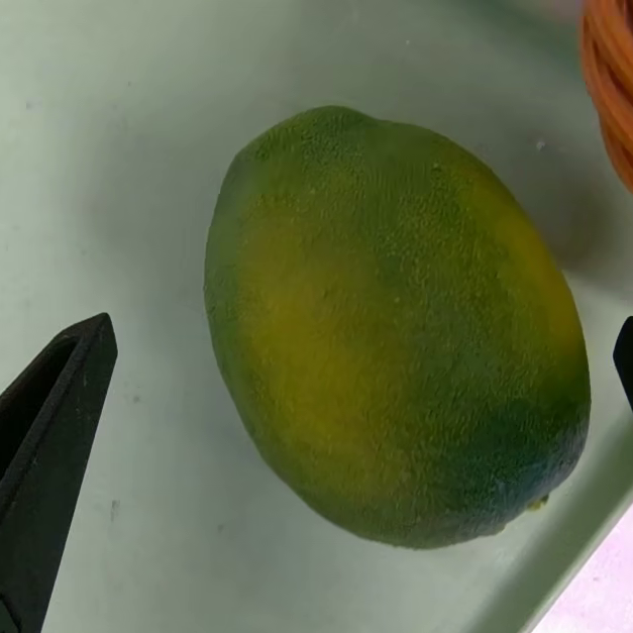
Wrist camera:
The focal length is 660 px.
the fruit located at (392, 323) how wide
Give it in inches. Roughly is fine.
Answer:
Approximately 2 inches.
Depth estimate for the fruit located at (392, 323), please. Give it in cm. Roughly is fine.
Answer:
Approximately 10 centimetres.
